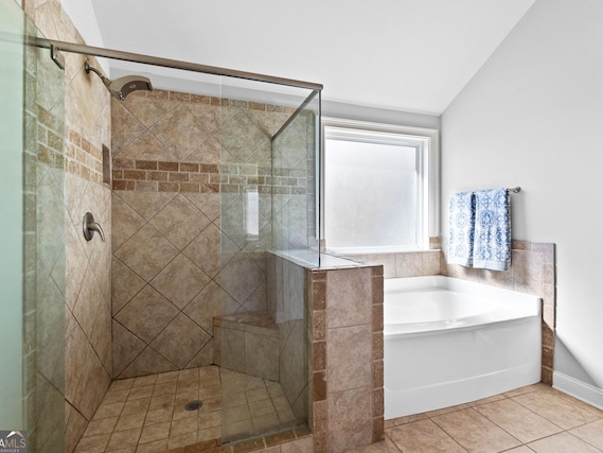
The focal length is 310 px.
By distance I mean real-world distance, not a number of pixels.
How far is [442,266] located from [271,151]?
2.31 m

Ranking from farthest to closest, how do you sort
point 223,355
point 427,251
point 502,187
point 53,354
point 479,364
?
point 427,251 > point 502,187 > point 479,364 > point 223,355 > point 53,354

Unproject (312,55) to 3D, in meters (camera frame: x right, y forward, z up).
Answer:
(0.08, 2.32, 1.28)

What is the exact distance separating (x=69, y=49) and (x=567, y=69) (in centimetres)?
279

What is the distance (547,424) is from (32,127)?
2.79 m

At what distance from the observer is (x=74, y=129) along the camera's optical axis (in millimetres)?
1565

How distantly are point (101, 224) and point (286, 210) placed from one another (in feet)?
4.06

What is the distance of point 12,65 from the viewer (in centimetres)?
100

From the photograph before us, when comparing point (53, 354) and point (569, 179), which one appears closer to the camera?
point (53, 354)

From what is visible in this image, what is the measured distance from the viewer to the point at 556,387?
2.05 m

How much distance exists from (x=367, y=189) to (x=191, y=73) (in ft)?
5.86

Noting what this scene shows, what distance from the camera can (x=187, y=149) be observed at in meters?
2.35

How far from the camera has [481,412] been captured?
1.80m

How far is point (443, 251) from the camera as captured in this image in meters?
3.06

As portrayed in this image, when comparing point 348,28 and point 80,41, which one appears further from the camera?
point 348,28

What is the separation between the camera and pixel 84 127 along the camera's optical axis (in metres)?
1.68

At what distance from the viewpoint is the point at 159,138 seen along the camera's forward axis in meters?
2.28

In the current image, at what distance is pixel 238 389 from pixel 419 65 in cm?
267

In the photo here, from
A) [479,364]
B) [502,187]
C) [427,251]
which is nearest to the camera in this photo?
[479,364]

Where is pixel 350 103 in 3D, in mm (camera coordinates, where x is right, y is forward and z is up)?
(434, 2771, 1101)

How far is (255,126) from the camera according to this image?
150cm

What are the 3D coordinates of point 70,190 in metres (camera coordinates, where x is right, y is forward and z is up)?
(-1.13, 1.49, 0.18)

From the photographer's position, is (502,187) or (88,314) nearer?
(88,314)
